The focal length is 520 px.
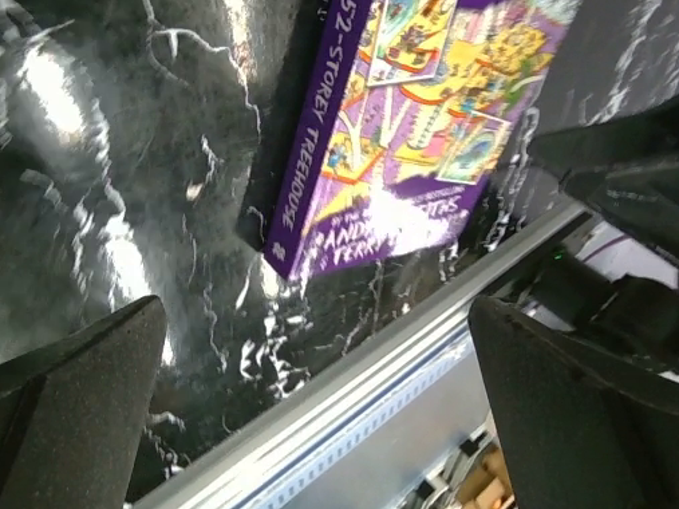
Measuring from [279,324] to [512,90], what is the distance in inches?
6.88

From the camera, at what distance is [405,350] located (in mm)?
452

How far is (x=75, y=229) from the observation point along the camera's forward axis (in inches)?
6.82

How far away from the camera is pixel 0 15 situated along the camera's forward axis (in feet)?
0.407

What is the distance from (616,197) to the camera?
23.2cm

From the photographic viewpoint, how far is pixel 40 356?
9.5 centimetres

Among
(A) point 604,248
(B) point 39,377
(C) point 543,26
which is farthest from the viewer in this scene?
(A) point 604,248

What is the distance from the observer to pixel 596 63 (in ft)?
1.215

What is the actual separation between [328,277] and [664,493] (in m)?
0.237

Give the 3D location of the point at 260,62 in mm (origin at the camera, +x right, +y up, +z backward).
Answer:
(-28, 68, -182)

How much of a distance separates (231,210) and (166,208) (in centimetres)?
3.0

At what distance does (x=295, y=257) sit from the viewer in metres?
0.228

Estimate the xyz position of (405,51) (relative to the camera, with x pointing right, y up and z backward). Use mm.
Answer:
(25, 77, -196)

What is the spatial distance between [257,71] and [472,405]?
0.685 metres

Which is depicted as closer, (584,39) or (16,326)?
(16,326)

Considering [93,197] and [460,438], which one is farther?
[460,438]

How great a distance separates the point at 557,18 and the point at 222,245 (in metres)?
0.191

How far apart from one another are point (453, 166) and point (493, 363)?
156 mm

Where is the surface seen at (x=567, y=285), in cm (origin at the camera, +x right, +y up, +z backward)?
(22.3, -3.1, -51.5)

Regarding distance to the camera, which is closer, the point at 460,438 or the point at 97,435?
the point at 97,435

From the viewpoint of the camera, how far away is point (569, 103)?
1.255ft

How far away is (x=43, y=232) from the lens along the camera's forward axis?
0.166 metres

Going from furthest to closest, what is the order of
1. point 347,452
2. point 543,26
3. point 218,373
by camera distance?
point 347,452 > point 218,373 > point 543,26
